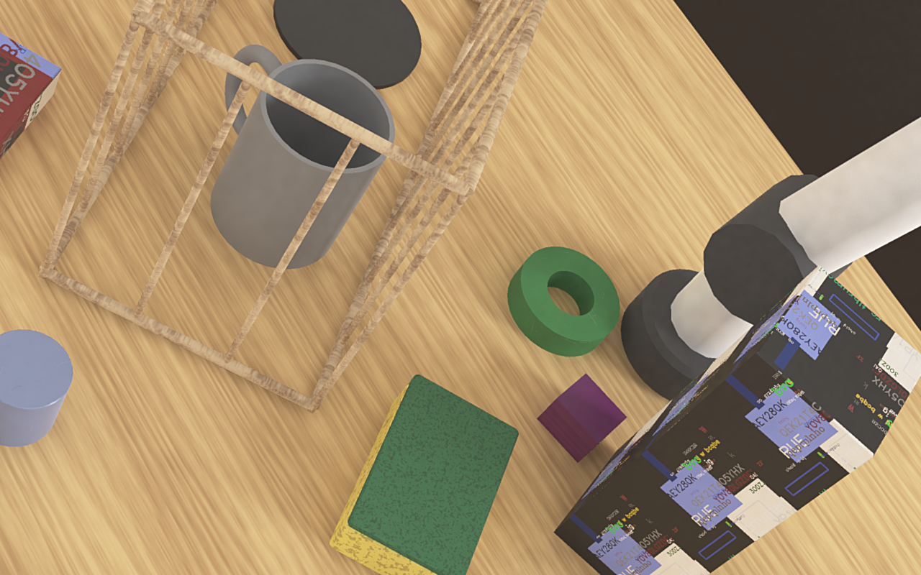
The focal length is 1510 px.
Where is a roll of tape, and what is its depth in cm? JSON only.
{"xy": [550, 318], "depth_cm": 89.9}
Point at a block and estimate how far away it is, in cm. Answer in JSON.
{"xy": [581, 417], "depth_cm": 85.9}
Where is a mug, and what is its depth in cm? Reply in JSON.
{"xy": [282, 178], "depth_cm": 79.9}
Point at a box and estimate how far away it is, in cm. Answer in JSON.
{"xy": [748, 438], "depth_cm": 71.8}
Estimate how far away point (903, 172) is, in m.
0.76
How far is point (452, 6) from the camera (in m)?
1.04
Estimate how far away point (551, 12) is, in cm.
107.8
